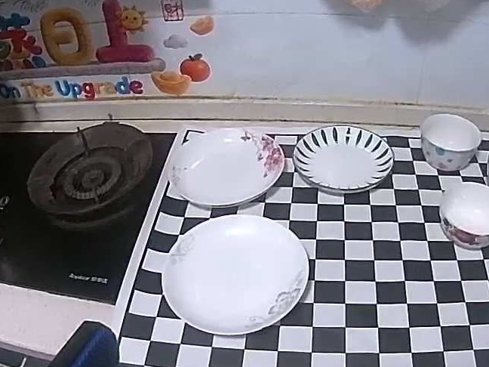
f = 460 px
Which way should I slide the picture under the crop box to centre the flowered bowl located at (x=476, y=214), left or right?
left
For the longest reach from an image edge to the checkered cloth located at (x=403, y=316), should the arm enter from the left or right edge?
left
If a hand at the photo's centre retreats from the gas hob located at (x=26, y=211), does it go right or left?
right
